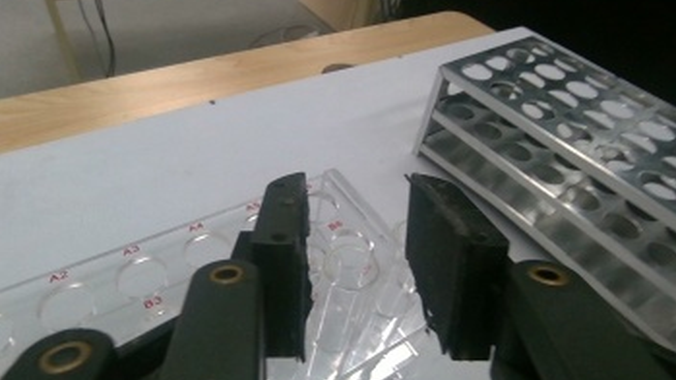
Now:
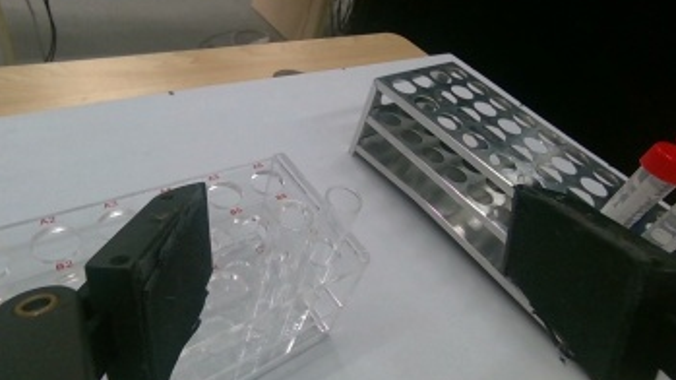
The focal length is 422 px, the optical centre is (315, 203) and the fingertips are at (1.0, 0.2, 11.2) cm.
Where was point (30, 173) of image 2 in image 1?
[67, 203]
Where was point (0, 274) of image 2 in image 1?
[4, 346]
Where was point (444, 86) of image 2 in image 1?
[525, 66]
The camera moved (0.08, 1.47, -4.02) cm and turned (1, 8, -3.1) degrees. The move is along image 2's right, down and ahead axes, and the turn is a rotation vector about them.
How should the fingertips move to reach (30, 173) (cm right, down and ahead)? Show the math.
Match in image 1: (67, 203)
Lens distortion: small
Corrected for the turn = (67, 203) rotated by (-1, -8, 3.1) degrees = (-20, 194)
Parallax in x = -20 − 30 = -50 px
Pixels from centre = -20 − 315 = -335 px
Depth = (focal length × move right − pixels from centre × move ahead) / parallax = (422 × 0.08 − (-335) × (-4.02)) / (-50) = (33.76 − 1346.7) / (-50) = -1312.94 / (-50) = 26.3 cm
Right of the camera ≈ -18.0 cm
Down from the camera ≈ -1.9 cm
From the fingertips = (right, down, depth) − fingertips = (-18.0, -1.9, 26.3) − (1.0, 0.2, 11.2) = (-19.0, -2.1, 15.1) cm
Would closing now pinch that exact spot? no
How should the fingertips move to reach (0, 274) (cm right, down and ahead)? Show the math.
Match in image 1: (4, 346)
Lens distortion: small
Corrected for the turn = (4, 346) rotated by (-1, -8, 3.1) degrees = (-110, 352)
Parallax in x = -110 − 0 = -110 px
Pixels from centre = -110 − 315 = -425 px
Depth = (focal length × move right − pixels from centre × move ahead) / parallax = (422 × 0.08 − (-425) × (-4.02)) / (-110) = (33.76 − 1708.5) / (-110) = -1674.74 / (-110) = 15.2 cm
Right of the camera = (x − centre x) × depth / focal length = (0 − 315) × 15.2 / 422 = -11.3 cm
Down from the camera = (y − centre y) × depth / focal length = (274 − 203) × 15.2 / 422 = 2.6 cm
From the fingertips = (right, down, depth) − fingertips = (-11.3, 2.6, 15.2) − (1.0, 0.2, 11.2) = (-12.3, 2.4, 4.0) cm
Would closing now pinch that exact spot? no
